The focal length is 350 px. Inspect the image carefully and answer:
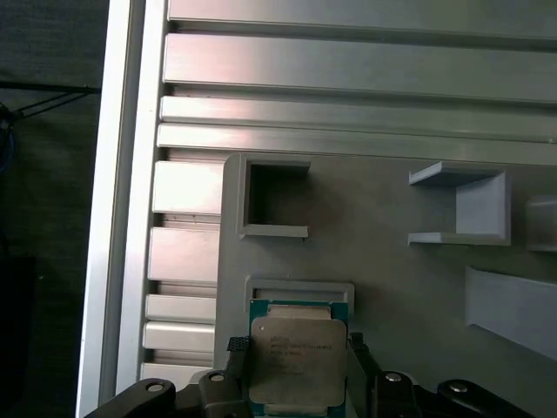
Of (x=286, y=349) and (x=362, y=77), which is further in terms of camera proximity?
(x=362, y=77)

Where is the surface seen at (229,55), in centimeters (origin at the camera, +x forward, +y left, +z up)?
(21.1, 2.9, 9.6)

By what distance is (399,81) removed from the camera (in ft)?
0.686

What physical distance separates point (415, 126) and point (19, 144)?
127.4cm

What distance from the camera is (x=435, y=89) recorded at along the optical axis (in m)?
0.208

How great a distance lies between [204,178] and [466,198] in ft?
0.486

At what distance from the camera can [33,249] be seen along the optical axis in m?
1.060

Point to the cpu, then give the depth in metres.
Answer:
(298, 360), 0.148 metres

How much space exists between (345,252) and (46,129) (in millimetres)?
1220

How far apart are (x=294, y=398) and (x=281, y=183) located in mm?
110

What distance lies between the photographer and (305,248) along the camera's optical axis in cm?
19.7

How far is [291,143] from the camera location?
0.208m

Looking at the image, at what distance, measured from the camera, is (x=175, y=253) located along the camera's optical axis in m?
0.205

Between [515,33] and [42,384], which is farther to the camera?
[42,384]

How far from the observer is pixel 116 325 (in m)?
0.205

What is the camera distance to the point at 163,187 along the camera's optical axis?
0.679 feet

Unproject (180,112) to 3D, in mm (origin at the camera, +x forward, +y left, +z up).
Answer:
(210, 59, 61)

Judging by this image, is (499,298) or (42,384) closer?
(499,298)
